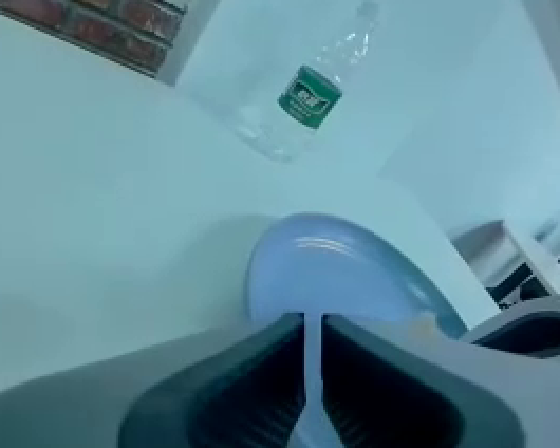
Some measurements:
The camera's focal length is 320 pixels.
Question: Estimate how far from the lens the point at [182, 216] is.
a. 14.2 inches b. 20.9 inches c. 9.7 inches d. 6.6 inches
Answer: c. 9.7 inches

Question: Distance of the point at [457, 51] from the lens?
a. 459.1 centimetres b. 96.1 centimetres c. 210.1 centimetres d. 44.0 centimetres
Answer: d. 44.0 centimetres

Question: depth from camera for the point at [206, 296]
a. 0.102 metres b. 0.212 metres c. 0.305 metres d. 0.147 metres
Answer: b. 0.212 metres

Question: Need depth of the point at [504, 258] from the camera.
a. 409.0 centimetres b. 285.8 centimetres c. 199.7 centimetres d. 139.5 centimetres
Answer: c. 199.7 centimetres

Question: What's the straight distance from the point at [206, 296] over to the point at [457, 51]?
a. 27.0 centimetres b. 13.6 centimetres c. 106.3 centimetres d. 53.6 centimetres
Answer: d. 53.6 centimetres

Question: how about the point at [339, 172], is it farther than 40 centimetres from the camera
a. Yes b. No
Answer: a. Yes

